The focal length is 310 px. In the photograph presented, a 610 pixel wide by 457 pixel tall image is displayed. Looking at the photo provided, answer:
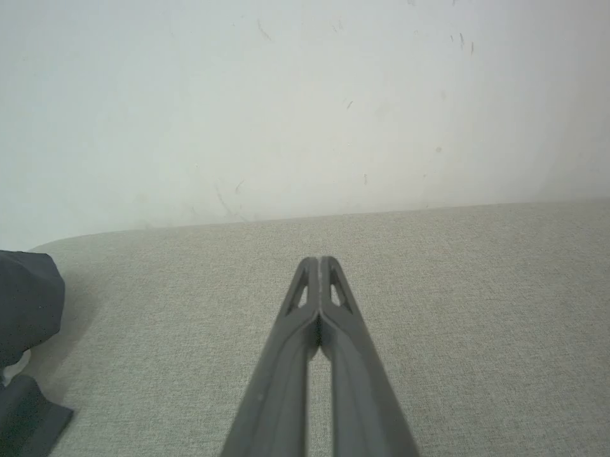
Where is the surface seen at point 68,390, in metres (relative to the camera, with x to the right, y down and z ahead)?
(-0.175, 0.120, 0.243)

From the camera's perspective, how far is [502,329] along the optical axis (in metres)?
0.241

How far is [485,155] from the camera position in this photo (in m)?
0.515

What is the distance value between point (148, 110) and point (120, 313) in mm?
318

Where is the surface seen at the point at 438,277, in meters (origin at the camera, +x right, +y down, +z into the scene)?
(0.130, 0.048, 0.298)

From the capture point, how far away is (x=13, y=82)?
1.506 feet

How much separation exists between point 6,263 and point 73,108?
1.056 feet

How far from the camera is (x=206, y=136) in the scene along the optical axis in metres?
0.506

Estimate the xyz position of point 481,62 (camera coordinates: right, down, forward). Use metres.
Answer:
(0.259, -0.244, 0.433)

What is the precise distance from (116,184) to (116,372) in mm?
398

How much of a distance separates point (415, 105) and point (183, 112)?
1.163 feet

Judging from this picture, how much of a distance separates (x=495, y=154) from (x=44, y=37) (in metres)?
0.696

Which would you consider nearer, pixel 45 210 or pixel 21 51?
pixel 21 51

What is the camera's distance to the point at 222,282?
1.071ft

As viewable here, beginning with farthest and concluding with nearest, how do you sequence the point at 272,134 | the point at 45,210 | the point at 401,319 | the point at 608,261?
the point at 45,210, the point at 272,134, the point at 608,261, the point at 401,319

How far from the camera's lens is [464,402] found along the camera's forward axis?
0.655 feet

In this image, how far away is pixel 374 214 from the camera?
0.432 metres

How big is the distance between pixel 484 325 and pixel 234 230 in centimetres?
31.6

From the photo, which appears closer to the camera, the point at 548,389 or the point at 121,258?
the point at 548,389

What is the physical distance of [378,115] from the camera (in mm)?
482

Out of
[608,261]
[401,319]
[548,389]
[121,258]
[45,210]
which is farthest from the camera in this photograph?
[45,210]

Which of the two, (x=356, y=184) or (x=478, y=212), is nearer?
(x=478, y=212)

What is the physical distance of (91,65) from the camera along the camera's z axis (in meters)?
0.447
